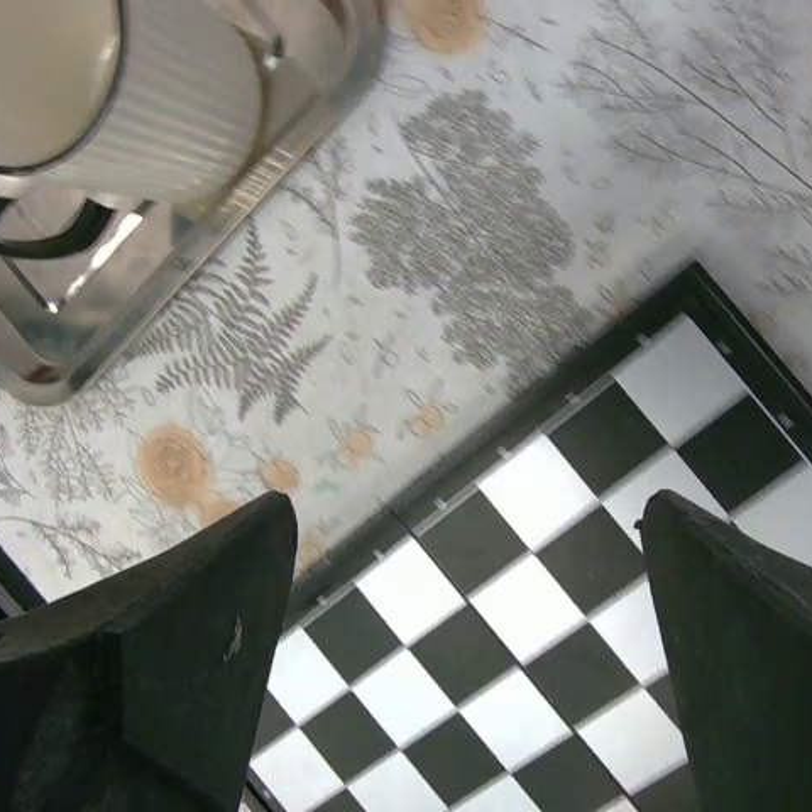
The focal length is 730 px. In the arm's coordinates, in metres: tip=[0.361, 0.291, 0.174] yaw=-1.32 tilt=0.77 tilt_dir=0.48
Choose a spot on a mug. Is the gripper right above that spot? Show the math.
Mug: pixel (83, 93)
Going straight down, the gripper lands at: (556, 414)
Gap right in the picture ≈ -0.142 m
Gap up in the picture ≈ 0.112 m
Picture right, in the arm's axes = (cos(yaw), sin(yaw)) = (cos(-1.32), sin(-1.32)) = (0.248, -0.969)
Picture up, in the arm's axes = (-sin(yaw), cos(yaw)) = (0.969, 0.248)
Move = gap right × picture right + gap up × picture up = -0.142 × (0.248, -0.969) + 0.112 × (0.969, 0.248) = (0.073, 0.165) m
New position = tip + move = (0.361, 0.291) + (0.073, 0.165) = (0.434, 0.456) m
Distance to move = √(0.073² + 0.165²) = 0.180 m
Lined up (within 0.02 m)? 0.180 ≥ 0.02, so no
